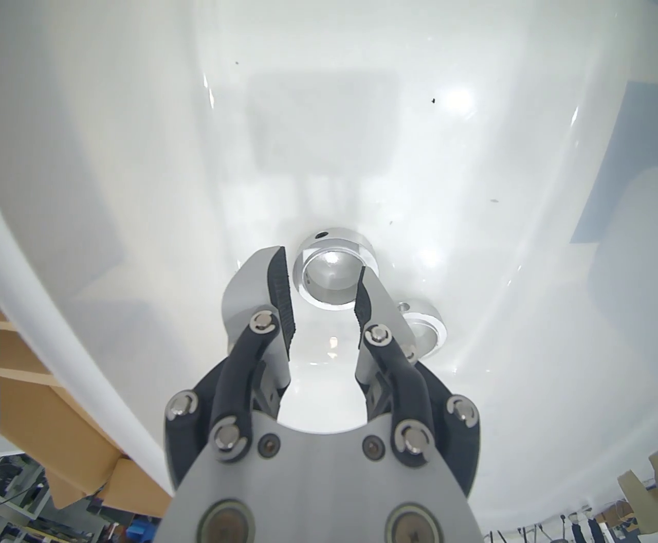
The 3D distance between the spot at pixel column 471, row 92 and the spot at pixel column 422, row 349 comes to 146mm.
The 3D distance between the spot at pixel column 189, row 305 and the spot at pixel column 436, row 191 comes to 177mm.
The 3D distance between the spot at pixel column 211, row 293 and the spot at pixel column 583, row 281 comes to 247mm.
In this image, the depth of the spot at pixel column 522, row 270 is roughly 146mm.
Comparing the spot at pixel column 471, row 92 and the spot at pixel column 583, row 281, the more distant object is the spot at pixel column 583, row 281.
